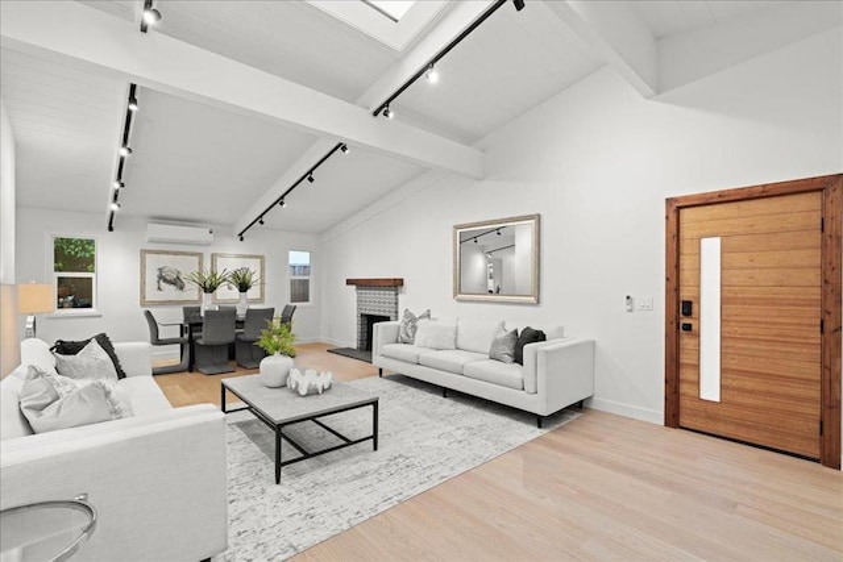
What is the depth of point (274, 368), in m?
3.28
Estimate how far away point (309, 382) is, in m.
3.15
